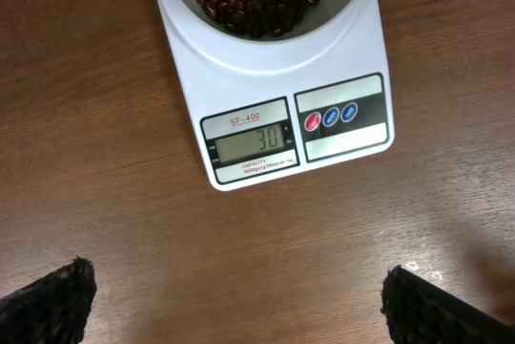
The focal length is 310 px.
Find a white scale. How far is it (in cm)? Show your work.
Position in the image: (272, 86)
Endpoints: (184, 98), (385, 47)
Size in pixels = √((385 - 184)² + (98 - 47)²) = 207 px
Physical size ≈ 15.3 cm
Depth = focal length × physical size / size in pixels = 310 × 15.3 / 207 = 22.9 cm
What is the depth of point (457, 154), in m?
0.27
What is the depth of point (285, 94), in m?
0.23
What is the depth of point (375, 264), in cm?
28.4
